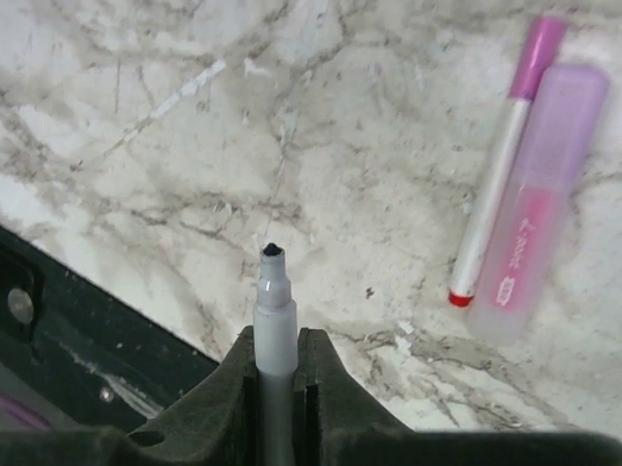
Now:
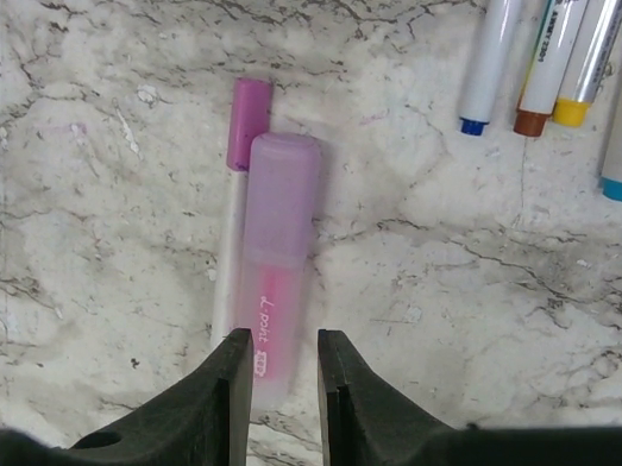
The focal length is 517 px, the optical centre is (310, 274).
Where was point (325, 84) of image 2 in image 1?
[619, 25]
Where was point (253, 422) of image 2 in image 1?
[473, 366]
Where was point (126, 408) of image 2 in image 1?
[349, 339]
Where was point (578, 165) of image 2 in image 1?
out of view
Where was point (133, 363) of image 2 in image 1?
[368, 293]
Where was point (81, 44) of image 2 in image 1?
out of view
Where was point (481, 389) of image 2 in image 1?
out of view
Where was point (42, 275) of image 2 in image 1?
[307, 201]
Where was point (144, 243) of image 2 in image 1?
[408, 174]
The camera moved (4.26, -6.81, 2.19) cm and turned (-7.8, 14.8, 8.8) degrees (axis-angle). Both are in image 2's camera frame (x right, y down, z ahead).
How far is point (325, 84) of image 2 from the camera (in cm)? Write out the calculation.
In image 1: (619, 25)
Lens distortion: small
With the camera's turn undone = (619, 25) rotated by (7.8, -14.8, -8.8) degrees = (432, -71)
Disparity in y = -71 - 84 = -155 px
Pixels from centre = -71 - 274 = -345 px
Depth = (focal length * move down - pixels from centre * move ahead) / disparity = (517 * (-6.81) - (-345) * 2.19) / (-155) = (-3520.77 - (-755.55)) / (-155) = -2765.22 / (-155) = 17.8 cm
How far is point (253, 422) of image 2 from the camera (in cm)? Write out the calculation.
In image 1: (473, 366)
Lens distortion: small
With the camera's turn undone = (473, 366) rotated by (7.8, -14.8, -8.8) degrees = (340, 277)
Disparity in y = 277 - 422 = -145 px
Pixels from centre = 277 - 274 = 3 px
Depth = (focal length * move down - pixels from centre * move ahead) / disparity = (517 * (-6.81) - 3 * 2.19) / (-145) = (-3520.77 - 6.57) / (-145) = -3527.34 / (-145) = 24.3 cm
